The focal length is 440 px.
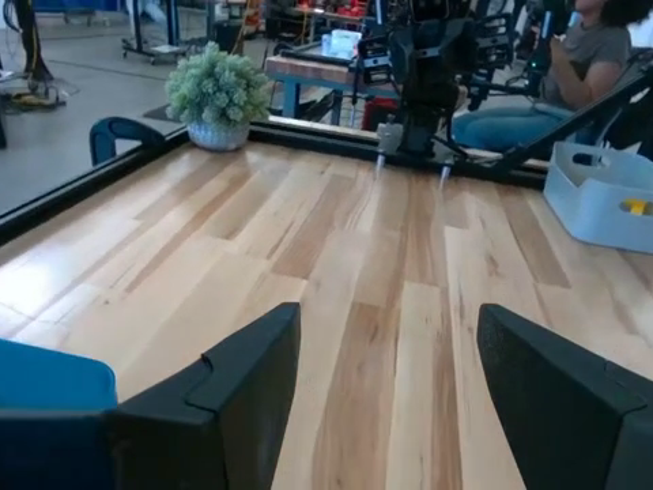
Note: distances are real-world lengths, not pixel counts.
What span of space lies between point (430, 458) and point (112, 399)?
0.180m

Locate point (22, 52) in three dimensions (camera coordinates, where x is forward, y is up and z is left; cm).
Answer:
(379.2, 158.7, 250.0)

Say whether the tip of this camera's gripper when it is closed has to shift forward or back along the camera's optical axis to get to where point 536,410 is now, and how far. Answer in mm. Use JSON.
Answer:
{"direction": "back", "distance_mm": 30}

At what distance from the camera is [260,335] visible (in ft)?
0.278

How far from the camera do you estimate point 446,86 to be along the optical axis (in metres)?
0.658

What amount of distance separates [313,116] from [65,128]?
1.832m

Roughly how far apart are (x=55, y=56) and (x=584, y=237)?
5.879 m

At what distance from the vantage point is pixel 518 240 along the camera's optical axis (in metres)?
0.530

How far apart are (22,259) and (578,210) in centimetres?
59.9

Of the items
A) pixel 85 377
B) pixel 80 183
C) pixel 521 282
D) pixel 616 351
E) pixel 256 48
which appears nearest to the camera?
pixel 85 377

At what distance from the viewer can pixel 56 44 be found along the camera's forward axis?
17.841 ft

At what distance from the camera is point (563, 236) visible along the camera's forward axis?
1.819 feet

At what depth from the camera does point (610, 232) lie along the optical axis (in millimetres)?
521

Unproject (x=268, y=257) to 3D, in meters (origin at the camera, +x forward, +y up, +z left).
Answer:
(0.443, -0.013, 0.057)

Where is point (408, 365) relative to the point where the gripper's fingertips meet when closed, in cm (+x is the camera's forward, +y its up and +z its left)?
(21.9, -7.1, -4.4)

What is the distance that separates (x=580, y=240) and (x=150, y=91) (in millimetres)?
4369

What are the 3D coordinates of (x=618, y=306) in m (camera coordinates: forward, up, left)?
(0.420, -0.062, -0.293)

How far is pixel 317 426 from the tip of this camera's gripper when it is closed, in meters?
0.193

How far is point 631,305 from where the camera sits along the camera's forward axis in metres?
0.422

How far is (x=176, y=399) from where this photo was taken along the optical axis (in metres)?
0.062

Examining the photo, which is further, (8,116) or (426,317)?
(8,116)

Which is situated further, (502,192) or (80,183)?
(502,192)

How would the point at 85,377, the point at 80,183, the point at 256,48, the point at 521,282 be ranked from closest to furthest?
the point at 85,377, the point at 521,282, the point at 80,183, the point at 256,48

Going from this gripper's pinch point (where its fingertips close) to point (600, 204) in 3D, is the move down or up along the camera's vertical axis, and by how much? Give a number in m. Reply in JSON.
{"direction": "up", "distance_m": 0.069}

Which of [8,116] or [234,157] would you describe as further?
[8,116]

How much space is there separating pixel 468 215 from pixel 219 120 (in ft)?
1.226

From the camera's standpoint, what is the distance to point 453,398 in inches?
11.91
